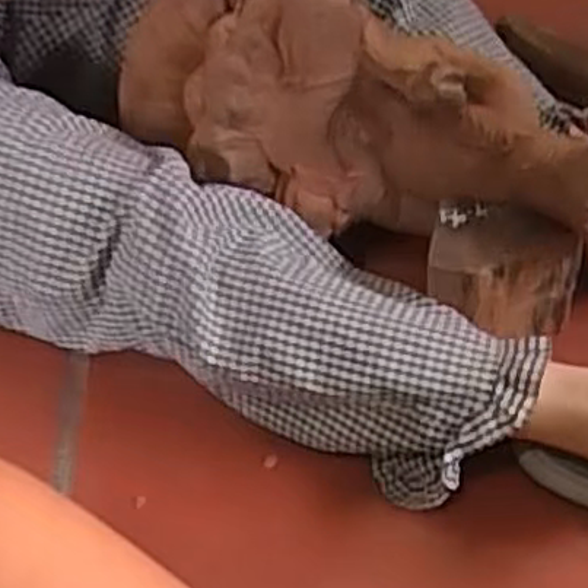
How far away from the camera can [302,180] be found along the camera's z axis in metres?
0.777

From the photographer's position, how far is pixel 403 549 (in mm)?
683

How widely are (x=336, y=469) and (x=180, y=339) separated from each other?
155mm

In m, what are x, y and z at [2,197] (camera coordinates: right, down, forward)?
(-0.210, -0.068, 0.750)

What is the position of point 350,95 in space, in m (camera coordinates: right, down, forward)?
(0.046, -0.150, 0.748)

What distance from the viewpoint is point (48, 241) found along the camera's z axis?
2.429 feet

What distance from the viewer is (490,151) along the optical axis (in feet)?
2.376

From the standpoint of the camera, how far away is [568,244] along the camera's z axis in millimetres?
721

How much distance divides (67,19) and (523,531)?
0.584 m

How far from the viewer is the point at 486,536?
679mm

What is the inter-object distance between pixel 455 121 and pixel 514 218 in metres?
0.085

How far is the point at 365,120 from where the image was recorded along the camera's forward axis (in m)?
0.750

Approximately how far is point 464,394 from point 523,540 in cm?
12.3

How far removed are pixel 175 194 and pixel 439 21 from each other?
30.5 centimetres

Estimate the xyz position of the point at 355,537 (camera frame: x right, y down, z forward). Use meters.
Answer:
(0.045, 0.181, 0.695)

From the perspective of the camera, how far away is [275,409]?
725 mm

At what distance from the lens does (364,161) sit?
763 millimetres
